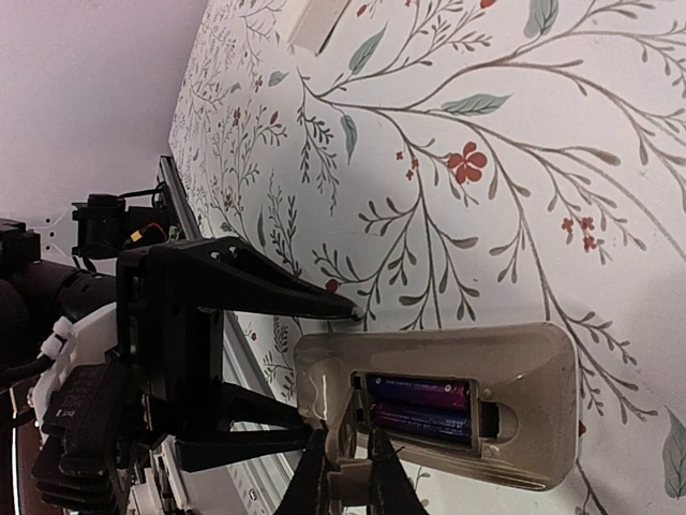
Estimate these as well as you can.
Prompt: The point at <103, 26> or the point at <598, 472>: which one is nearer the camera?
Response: The point at <598, 472>.

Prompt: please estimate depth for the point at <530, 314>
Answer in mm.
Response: Around 101 mm.

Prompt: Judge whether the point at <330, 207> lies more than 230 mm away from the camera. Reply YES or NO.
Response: NO.

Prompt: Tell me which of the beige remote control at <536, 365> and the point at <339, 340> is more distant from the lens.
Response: The point at <339, 340>.

